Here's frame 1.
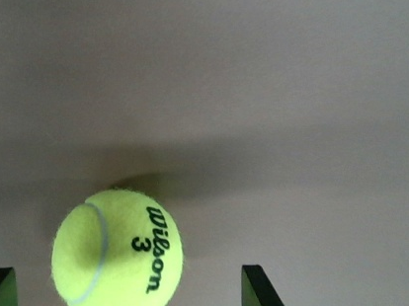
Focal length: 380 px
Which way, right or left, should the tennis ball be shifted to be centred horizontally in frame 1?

right

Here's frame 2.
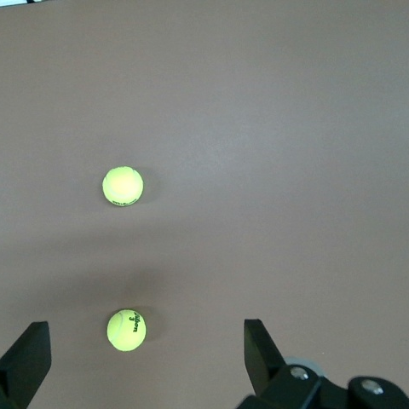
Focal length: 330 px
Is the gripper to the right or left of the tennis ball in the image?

right

